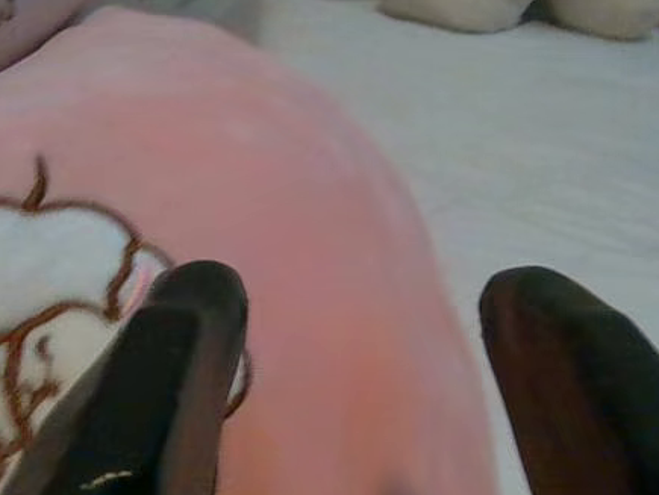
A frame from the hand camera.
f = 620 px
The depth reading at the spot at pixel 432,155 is 63 cm.
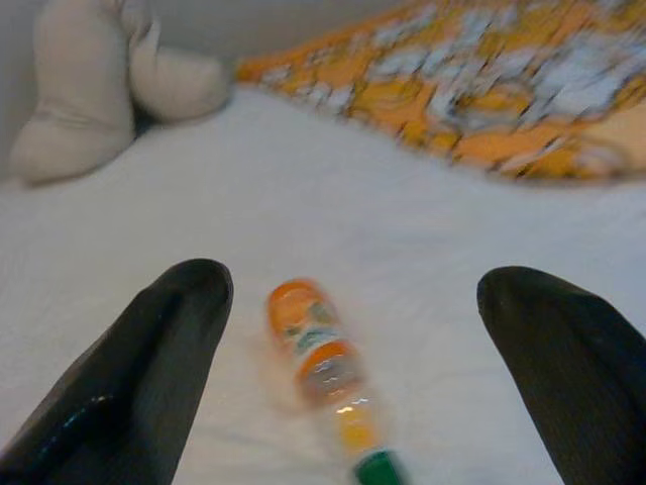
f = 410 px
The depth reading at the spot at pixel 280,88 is 93 cm.
